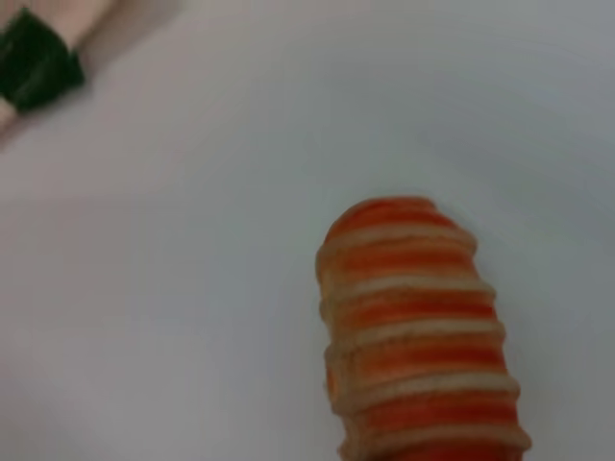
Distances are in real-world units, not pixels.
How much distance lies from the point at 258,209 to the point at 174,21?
4.39 inches

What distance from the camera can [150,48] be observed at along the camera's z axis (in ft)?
0.937

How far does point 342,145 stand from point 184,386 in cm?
12.6

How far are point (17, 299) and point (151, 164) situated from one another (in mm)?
78

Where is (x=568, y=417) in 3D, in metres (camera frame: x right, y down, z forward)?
(0.096, 0.070, 0.223)

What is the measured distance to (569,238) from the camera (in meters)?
0.253

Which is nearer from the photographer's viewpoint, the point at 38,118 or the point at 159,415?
the point at 159,415

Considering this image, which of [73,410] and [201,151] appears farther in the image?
[201,151]

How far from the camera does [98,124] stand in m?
0.269

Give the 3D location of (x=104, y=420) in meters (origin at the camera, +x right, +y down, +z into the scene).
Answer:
(-0.078, 0.071, 0.220)

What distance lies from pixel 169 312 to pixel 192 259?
0.079 feet

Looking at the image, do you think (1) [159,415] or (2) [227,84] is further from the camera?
(2) [227,84]

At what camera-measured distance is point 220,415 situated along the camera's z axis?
8.72 inches

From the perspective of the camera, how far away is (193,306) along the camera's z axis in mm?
237

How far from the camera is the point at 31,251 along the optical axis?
245mm

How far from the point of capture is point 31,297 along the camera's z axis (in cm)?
23.8

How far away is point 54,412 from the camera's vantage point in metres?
0.220

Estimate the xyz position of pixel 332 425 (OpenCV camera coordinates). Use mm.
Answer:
(7, 73, 220)

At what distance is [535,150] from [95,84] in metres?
0.208

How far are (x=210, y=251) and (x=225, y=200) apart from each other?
0.080 ft

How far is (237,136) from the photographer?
26.9cm
